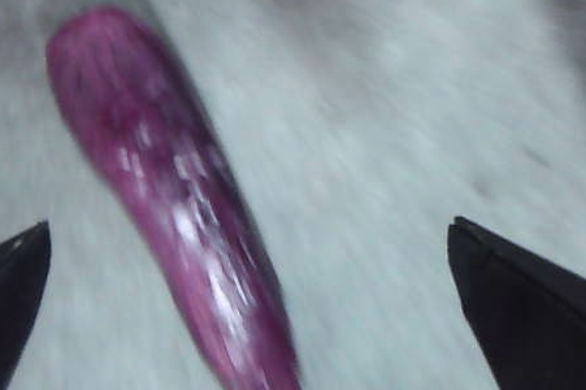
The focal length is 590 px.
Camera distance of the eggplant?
0.176 m.
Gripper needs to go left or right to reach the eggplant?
Left.
